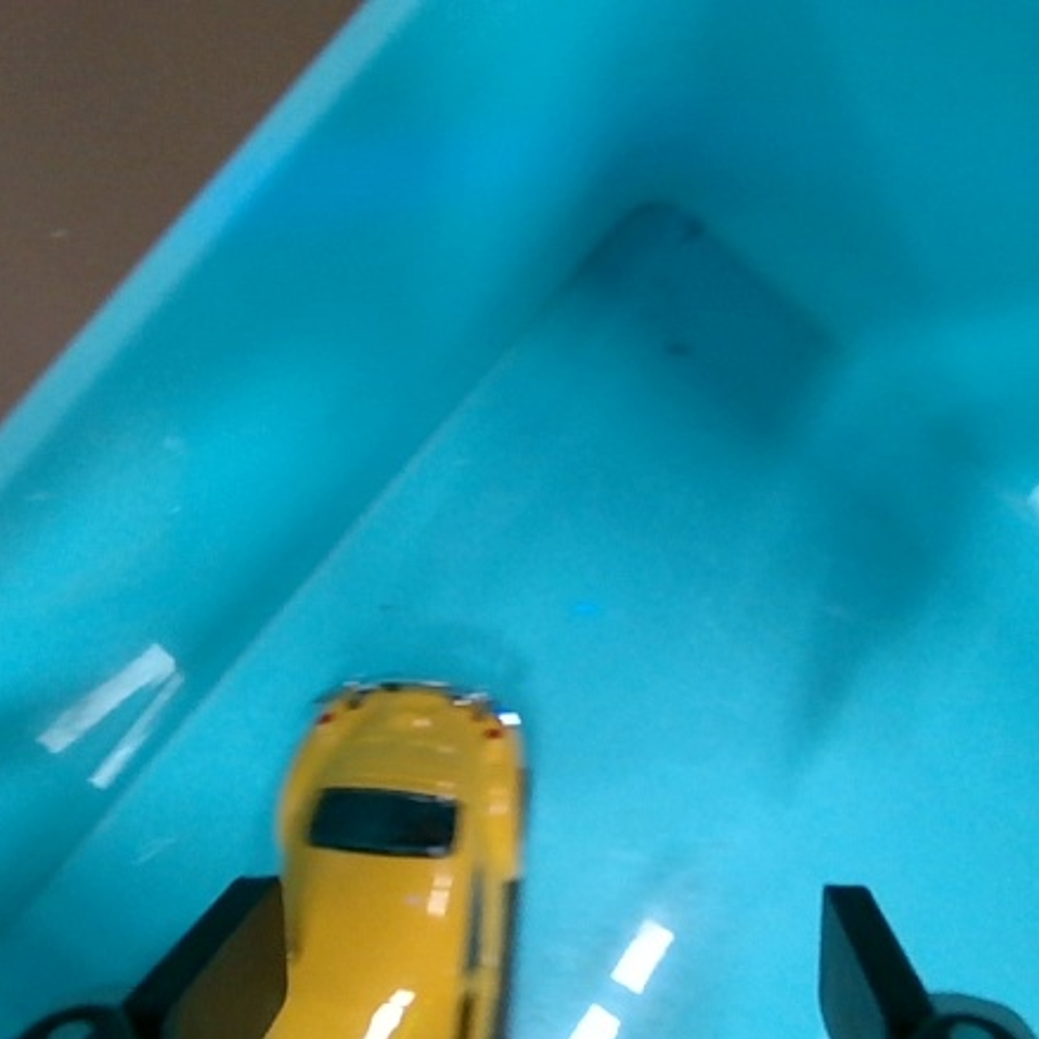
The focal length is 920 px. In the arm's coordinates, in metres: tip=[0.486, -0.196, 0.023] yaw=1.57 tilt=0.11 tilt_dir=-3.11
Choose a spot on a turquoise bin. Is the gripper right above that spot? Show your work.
Turquoise bin: at (834, 401)
Going straight down, the gripper lands at: (568, 856)
Error right in the image ≈ 0.057 m
Error up in the image ≈ 0.095 m
Image right, in the arm's axes = (cos(yaw), sin(yaw)) = (cos(1.57), sin(1.57)) = (0.001, 1.000)
Image up, in the arm's axes = (-sin(yaw), cos(yaw)) = (-1.000, 0.001)
Move = error right × image right + error up × image up = 0.057 × (0.001, 1.000) + 0.095 × (-1.000, 0.001) = (-0.095, 0.057) m
New position = tip + move = (0.486, -0.196) + (-0.095, 0.057) = (0.391, -0.139) m
Length of the move = √((-0.095)² + 0.057²) = 0.111 m
Lined up (within 0.02 m)? 0.111 ≥ 0.02, so no
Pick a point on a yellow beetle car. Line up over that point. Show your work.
Yellow beetle car: at (403, 803)
Going straight down, the gripper lands at: (568, 856)
Error right in the image ≈ -0.028 m
Error up in the image ≈ 0.018 m
Image right, in the arm's axes = (cos(yaw), sin(yaw)) = (cos(1.57), sin(1.57)) = (0.001, 1.000)
Image up, in the arm's axes = (-sin(yaw), cos(yaw)) = (-1.000, 0.001)
Move = error right × image right + error up × image up = -0.028 × (0.001, 1.000) + 0.018 × (-1.000, 0.001) = (-0.018, -0.028) m
New position = tip + move = (0.486, -0.196) + (-0.018, -0.028) = (0.468, -0.224) m
Length of the move = √((-0.018)² + (-0.028)²) = 0.033 m
Lined up already (within 0.02 m)? 0.033 ≥ 0.02, so no
